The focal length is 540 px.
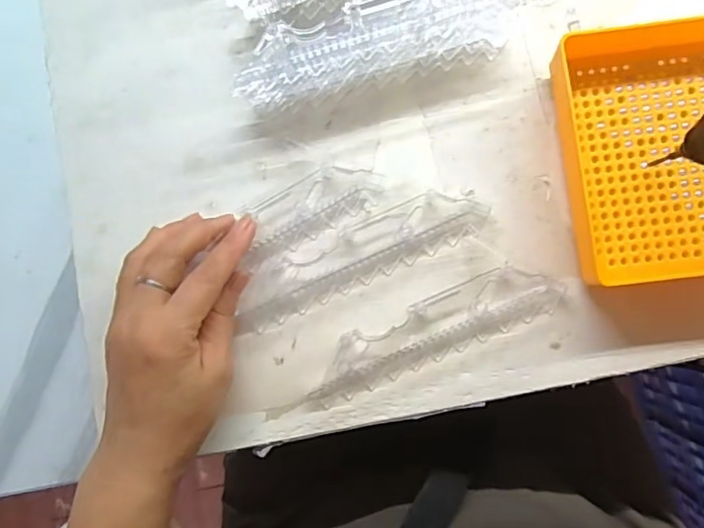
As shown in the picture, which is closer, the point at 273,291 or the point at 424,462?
the point at 273,291

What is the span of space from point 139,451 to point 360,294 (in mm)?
151

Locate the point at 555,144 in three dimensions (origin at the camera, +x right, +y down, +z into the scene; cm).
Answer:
(12.9, -7.6, 34.0)

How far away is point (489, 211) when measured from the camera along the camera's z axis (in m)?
0.34

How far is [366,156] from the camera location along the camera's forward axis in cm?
35.2

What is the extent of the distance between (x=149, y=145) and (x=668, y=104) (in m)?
0.33

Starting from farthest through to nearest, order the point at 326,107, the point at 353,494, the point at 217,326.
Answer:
1. the point at 353,494
2. the point at 326,107
3. the point at 217,326

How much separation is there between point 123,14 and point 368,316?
0.27 metres

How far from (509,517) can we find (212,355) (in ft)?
0.76

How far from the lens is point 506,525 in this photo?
0.37 m

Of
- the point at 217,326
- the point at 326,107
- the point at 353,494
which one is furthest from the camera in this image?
the point at 353,494

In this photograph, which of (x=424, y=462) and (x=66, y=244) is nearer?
(x=66, y=244)

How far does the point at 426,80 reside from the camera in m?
0.35

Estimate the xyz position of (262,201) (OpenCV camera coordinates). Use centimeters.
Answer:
(-5.8, -4.1, 35.3)

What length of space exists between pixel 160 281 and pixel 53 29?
21.1 cm

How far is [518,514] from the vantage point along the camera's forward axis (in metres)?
0.38

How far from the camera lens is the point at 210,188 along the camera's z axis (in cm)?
35.9

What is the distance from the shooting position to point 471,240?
33.9 centimetres

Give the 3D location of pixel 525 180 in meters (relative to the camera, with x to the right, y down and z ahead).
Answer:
(0.110, -0.053, 0.341)

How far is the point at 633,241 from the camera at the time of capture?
1.055ft

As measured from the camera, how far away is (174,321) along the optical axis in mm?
299

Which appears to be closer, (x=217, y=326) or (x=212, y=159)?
(x=217, y=326)

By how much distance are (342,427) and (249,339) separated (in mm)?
80
